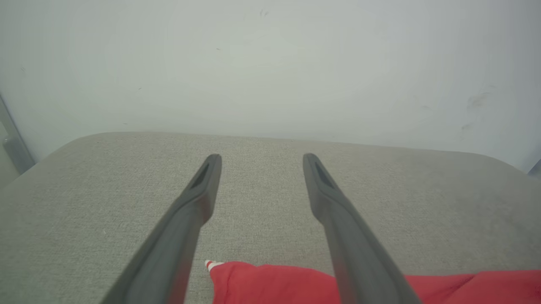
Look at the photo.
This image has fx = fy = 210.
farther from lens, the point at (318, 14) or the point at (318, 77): the point at (318, 77)
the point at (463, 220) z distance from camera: 30 cm
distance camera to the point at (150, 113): 60 cm
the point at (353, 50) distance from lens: 55 cm
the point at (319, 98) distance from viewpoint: 61 cm
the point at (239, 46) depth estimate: 52 cm
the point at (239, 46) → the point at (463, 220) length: 56 cm
